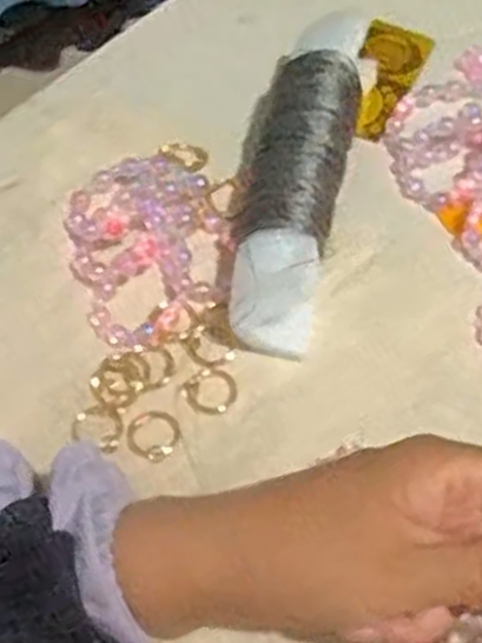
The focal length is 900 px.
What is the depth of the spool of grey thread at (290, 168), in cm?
43.7
